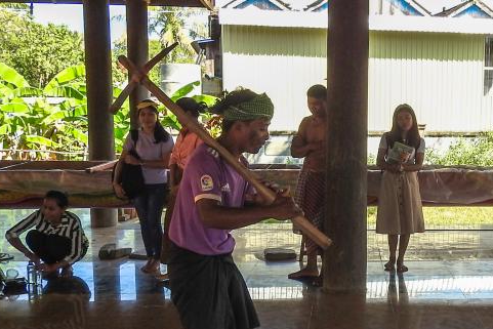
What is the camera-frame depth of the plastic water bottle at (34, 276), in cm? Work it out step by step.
Edges: (32, 262), (35, 295)
True size parallel to the image plane: about 29.1 cm
Apparent size = sqrt((35 - 32)^2 + (295 - 262)^2) = 33 px
Focal length: about 810 px
Distance from the camera = focal length * true size / apparent size = 810 * 29.1 / 33 = 714.3 cm
